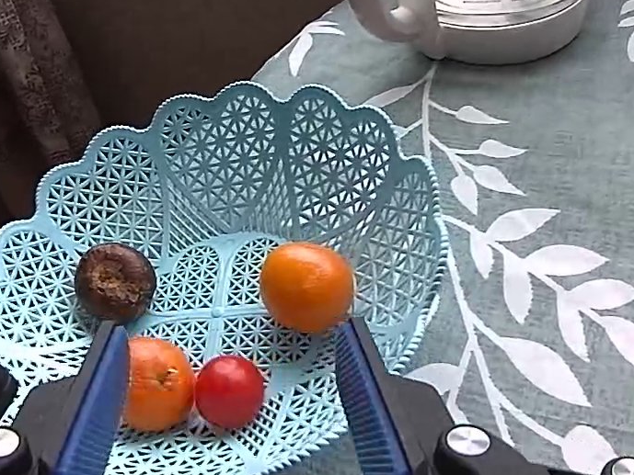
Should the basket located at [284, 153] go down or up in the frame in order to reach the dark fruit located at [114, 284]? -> down
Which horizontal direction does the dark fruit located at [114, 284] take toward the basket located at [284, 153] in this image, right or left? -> right
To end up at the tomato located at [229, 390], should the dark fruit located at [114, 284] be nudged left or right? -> right
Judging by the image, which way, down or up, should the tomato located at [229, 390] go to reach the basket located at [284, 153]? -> up
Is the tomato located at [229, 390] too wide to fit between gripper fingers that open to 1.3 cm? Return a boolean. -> True
